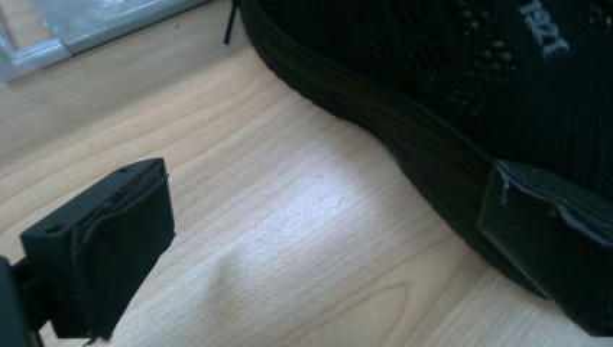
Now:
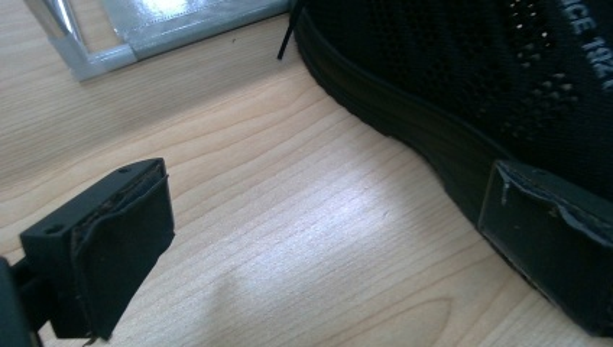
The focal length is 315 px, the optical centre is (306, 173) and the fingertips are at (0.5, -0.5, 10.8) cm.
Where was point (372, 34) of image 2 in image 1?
[314, 11]
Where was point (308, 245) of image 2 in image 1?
[260, 240]
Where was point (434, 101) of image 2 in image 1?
[380, 80]
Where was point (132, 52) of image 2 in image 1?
[63, 47]
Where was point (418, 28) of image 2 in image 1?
[358, 2]
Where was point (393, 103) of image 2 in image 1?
[342, 84]
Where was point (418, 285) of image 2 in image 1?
[375, 273]
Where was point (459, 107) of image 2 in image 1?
[404, 85]
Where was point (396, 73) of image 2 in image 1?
[341, 51]
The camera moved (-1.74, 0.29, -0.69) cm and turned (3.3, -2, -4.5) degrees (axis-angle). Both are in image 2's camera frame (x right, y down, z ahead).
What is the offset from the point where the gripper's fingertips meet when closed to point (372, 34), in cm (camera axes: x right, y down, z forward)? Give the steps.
Match in image 1: (314, 11)
Lens distortion: small
With the camera's turn undone = (314, 11) rotated by (-3.3, 2, 4.5) degrees = (336, 34)
Parallax in x = 336 - 372 = -36 px
Pixels from centre = 336 - 306 = 30 px
Depth = (focal length * move right - pixels from centre * move ahead) / parallax = (315 * (-1.74) - 30 * (-0.69)) / (-36) = (-548.1 - (-20.7)) / (-36) = -527.4 / (-36) = 14.6 cm
Right of the camera = (x - centre x) * depth / focal length = (372 - 306) * 14.6 / 315 = 3.1 cm
Down from the camera = (y - centre y) * depth / focal length = (34 - 173) * 14.6 / 315 = -6.4 cm
Offset = (right, down, depth) - fingertips = (3.1, -6.4, 14.6) - (0.5, -0.5, 10.8) = (2.6, -5.9, 3.8) cm
Between the fingers? no
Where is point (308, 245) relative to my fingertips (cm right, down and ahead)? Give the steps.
Match in image 1: (260, 240)
Lens distortion: small
With the camera's turn undone = (260, 240) rotated by (-3.3, 2, 4.5) degrees = (265, 255)
Parallax in x = 265 - 308 = -43 px
Pixels from centre = 265 - 306 = -41 px
Depth = (focal length * move right - pixels from centre * move ahead) / parallax = (315 * (-1.74) - (-41) * (-0.69)) / (-43) = (-548.1 - 28.29) / (-43) = -576.39 / (-43) = 13.4 cm
Right of the camera = (x - centre x) * depth / focal length = (308 - 306) * 13.4 / 315 = 0.1 cm
Down from the camera = (y - centre y) * depth / focal length = (245 - 173) * 13.4 / 315 = 3.1 cm
Offset = (right, down, depth) - fingertips = (0.1, 3.1, 13.4) - (0.5, -0.5, 10.8) = (-0.4, 3.6, 2.6) cm
Between the fingers? no
